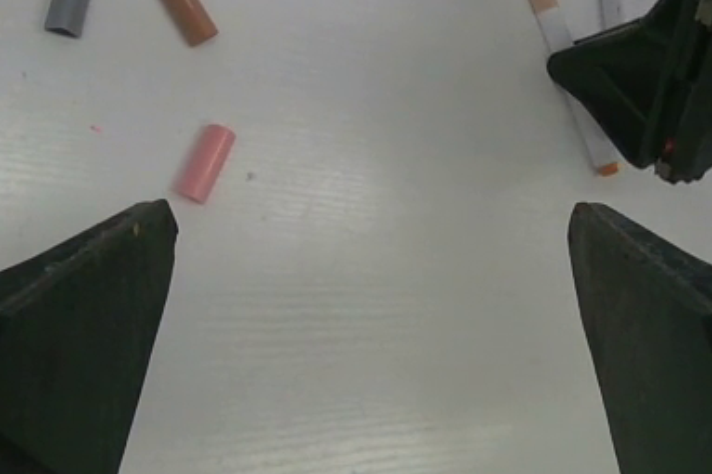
if the hand moves 2.2 inches straight ahead, does it still fall short of the pink cap at (207,160)
Answer:
yes
To center the gripper on the pink cap at (207,160), go left or right? Reply in plain English.
Answer:
I'm going with left.
